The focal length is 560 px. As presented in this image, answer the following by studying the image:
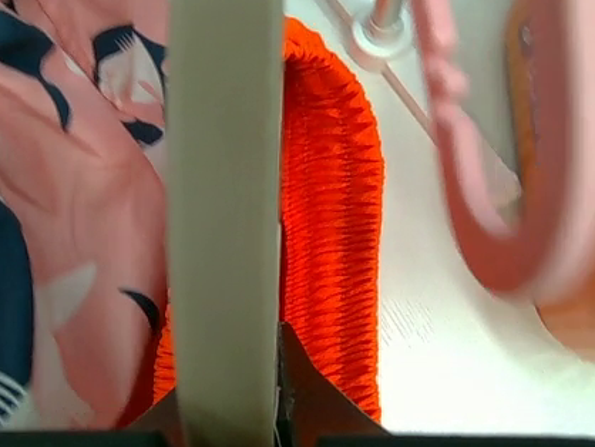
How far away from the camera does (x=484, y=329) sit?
1.534ft

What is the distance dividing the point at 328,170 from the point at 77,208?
3.72 inches

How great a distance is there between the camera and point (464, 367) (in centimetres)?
46.1

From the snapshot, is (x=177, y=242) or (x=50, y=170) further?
(x=50, y=170)

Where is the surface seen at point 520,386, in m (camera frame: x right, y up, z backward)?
(0.183, -0.135, -0.457)

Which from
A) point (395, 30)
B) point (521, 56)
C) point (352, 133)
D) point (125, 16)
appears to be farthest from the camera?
point (395, 30)

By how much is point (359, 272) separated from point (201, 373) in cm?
15.4

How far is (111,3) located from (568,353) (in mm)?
428

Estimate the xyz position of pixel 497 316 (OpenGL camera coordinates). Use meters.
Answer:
(0.168, -0.079, -0.470)

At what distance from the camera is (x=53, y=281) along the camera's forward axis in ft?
0.572

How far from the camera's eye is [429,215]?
1.608ft

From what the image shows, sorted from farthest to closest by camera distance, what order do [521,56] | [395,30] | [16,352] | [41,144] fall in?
[395,30] → [521,56] → [41,144] → [16,352]

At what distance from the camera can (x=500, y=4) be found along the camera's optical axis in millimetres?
529

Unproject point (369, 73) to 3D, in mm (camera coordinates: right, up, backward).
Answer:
(65, 137, -522)

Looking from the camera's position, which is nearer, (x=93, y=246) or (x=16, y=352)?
(x=16, y=352)

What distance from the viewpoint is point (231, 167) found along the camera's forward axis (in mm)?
54

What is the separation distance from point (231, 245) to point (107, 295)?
6.13 inches

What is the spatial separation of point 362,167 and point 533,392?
0.335 metres

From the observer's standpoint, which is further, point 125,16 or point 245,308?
point 125,16

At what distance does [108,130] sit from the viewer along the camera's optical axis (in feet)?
0.705

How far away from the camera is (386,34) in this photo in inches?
19.62

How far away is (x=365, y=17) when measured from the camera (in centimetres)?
49.8

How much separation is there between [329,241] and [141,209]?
7.6 centimetres
